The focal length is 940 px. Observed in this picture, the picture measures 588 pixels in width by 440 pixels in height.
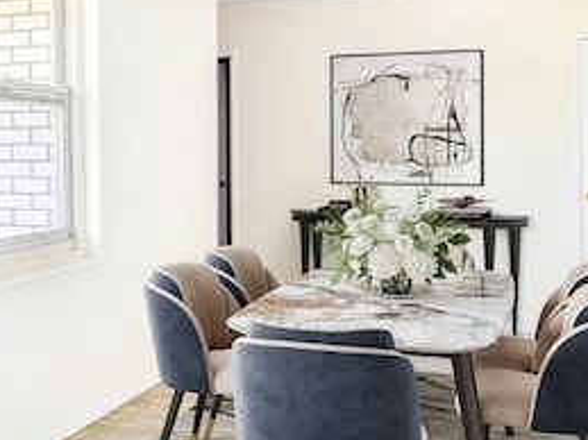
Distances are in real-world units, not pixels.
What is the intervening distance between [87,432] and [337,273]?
1.44 m

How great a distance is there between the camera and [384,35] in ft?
22.2

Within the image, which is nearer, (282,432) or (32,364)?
(282,432)

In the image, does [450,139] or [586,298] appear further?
[450,139]

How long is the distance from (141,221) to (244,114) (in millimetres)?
2275

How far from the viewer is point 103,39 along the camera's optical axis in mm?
4423

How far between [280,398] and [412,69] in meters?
4.60

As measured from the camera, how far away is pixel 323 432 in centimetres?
244

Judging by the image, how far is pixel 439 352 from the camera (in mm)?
2709

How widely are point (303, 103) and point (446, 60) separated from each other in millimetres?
1031

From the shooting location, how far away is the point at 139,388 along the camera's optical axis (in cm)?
491

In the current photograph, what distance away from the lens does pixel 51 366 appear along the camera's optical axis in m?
4.00

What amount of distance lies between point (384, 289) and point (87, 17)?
1928 millimetres

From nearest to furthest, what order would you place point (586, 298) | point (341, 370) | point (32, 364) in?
1. point (341, 370)
2. point (586, 298)
3. point (32, 364)

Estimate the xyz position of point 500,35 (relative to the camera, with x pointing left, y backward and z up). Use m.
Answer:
(-1.37, -6.62, 1.25)

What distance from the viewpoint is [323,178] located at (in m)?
6.89

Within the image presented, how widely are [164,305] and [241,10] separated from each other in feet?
13.6

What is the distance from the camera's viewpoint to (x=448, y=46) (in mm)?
6671

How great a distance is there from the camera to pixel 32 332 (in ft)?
12.6

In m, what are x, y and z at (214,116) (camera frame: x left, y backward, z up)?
(0.50, -5.79, 0.64)

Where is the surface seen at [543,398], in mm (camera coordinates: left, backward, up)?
(-742, -2966, -539)

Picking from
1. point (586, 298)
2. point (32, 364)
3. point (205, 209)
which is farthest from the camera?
point (205, 209)

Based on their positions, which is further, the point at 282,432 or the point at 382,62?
the point at 382,62
